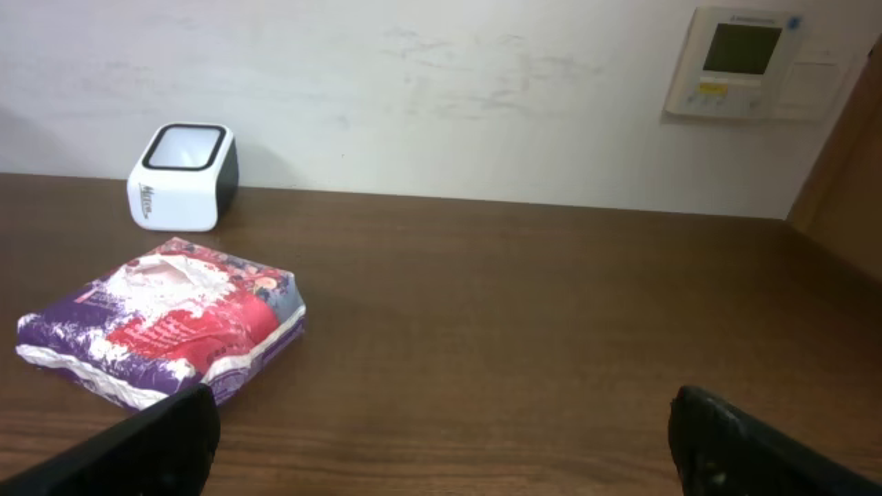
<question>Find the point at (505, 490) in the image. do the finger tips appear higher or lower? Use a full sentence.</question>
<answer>In the image, the finger tips appear higher than the point at (505, 490).</answer>
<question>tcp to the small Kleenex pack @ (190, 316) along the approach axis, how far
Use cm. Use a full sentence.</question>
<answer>The gripper's remaining advance to be level with the small Kleenex pack @ (190, 316) is 16.2cm.</answer>
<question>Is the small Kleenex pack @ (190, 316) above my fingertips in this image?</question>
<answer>Yes.</answer>
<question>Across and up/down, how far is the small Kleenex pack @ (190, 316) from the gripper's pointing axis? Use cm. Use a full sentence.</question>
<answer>The in-plane displacement from the gripper axis to the small Kleenex pack @ (190, 316) amounts to 15.5cm to the left and 8.4cm down.</answer>
